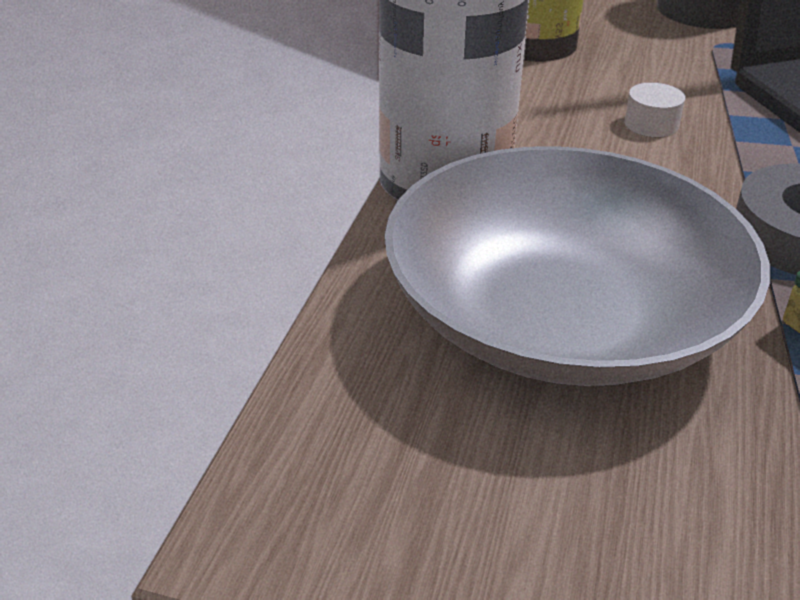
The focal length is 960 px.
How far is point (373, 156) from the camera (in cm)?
179.0
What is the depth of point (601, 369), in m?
0.324
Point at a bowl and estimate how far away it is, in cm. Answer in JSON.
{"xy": [576, 264], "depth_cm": 42.3}
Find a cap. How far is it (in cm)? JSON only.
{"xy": [654, 109], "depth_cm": 51.3}
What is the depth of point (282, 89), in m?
2.004
